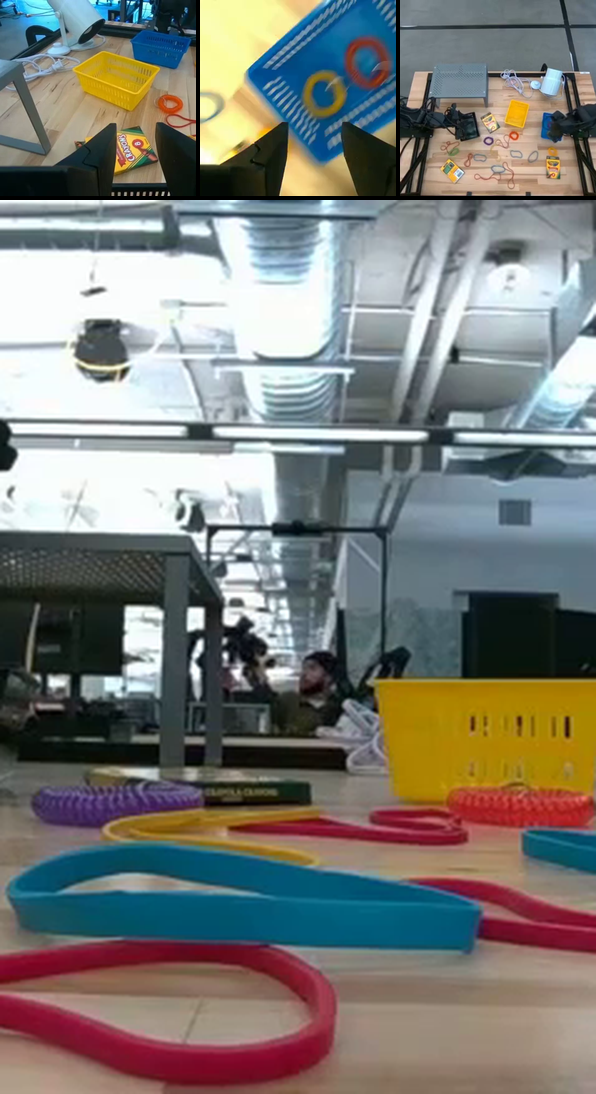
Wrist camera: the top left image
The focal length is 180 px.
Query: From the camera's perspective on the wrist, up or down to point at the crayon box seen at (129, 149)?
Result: down
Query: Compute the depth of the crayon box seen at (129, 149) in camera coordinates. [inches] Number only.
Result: 10.6
